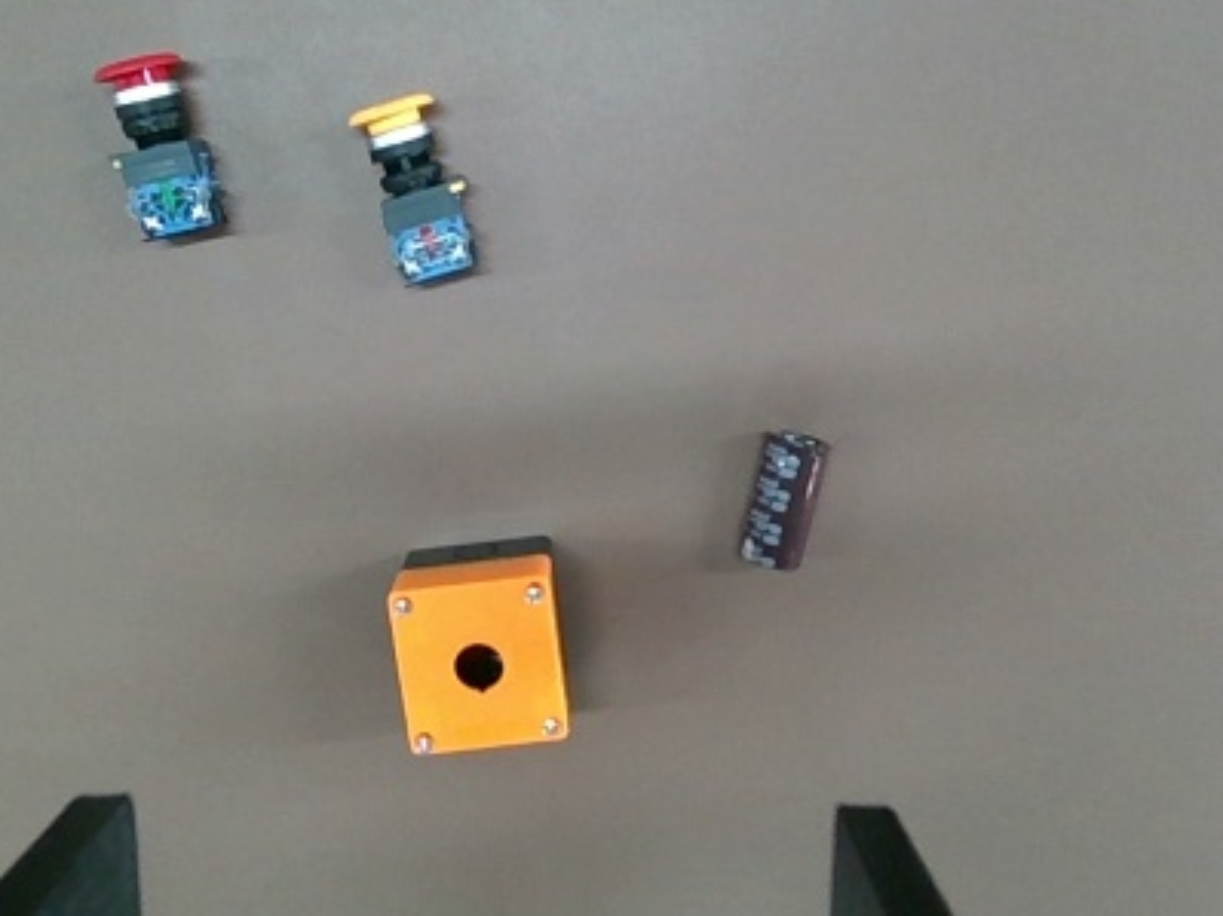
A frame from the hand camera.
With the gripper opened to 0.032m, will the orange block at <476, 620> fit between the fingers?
Nope.
